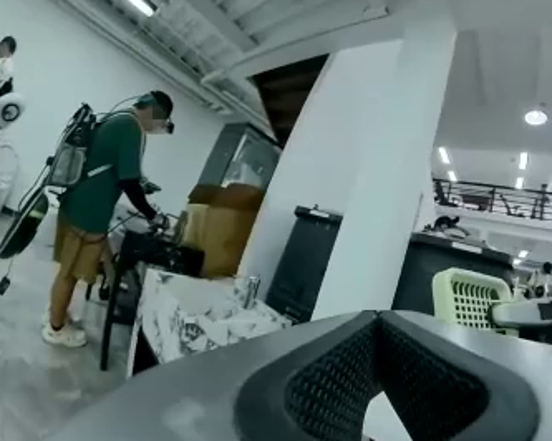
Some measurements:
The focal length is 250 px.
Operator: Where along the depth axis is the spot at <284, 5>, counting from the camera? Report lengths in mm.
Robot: 1806 mm from the camera.
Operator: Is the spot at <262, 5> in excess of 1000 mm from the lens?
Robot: Yes.
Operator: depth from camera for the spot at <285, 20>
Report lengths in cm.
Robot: Close to 197.8 cm.
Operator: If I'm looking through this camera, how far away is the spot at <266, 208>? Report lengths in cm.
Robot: Roughly 173.4 cm.
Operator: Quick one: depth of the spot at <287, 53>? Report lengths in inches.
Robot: 82.3 in or so.
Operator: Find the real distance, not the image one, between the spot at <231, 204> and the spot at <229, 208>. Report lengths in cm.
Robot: Close to 2.9 cm.
